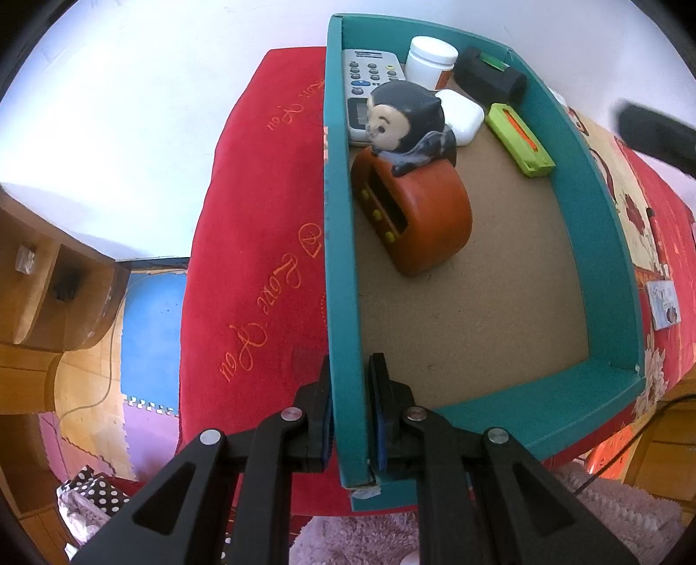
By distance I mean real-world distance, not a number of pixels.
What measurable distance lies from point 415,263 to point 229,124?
183 millimetres

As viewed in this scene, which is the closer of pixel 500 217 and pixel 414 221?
pixel 414 221

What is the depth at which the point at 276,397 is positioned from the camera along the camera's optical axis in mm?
125

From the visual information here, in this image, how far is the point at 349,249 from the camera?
0.295ft

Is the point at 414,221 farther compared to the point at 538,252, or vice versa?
the point at 538,252

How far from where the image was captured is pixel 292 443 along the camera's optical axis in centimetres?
7.0

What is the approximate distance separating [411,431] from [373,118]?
10.7 centimetres

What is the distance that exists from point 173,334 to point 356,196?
39.91 inches

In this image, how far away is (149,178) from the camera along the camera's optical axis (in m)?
0.394

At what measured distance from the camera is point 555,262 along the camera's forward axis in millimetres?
149

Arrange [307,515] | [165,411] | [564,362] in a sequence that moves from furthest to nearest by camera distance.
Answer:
[165,411] → [564,362] → [307,515]

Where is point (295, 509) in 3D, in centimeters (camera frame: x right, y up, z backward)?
(-3.0, -12.5, -10.7)

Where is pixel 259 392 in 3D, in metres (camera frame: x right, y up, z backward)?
(-0.046, -0.056, -0.125)

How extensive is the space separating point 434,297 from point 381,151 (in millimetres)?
80

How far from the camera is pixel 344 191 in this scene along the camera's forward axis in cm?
9.6

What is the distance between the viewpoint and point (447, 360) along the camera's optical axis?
0.430 ft

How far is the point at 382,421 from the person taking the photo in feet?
0.248

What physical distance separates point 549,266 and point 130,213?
2.592 ft

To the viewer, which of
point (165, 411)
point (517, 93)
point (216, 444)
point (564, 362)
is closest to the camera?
point (216, 444)

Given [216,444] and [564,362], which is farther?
[564,362]

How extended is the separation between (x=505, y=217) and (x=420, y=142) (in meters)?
0.104

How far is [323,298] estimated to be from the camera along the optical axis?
0.138 metres

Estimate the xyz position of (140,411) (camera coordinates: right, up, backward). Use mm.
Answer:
(-865, -525, -773)
